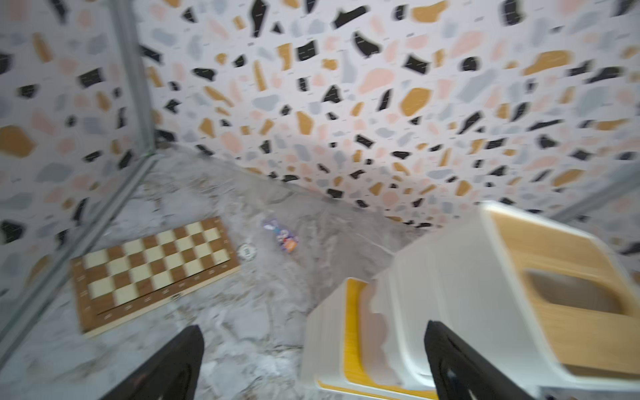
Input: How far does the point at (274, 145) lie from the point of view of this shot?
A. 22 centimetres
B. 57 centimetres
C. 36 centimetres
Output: B.
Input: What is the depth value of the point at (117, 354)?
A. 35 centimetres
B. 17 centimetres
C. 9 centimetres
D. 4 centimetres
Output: A.
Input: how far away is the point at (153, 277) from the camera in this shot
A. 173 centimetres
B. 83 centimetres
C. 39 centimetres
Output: C.
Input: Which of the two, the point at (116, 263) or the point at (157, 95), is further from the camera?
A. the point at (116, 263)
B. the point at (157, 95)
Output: B.
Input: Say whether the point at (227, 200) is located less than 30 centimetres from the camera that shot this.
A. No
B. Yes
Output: A.
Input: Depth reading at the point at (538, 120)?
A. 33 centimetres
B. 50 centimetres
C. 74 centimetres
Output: B.
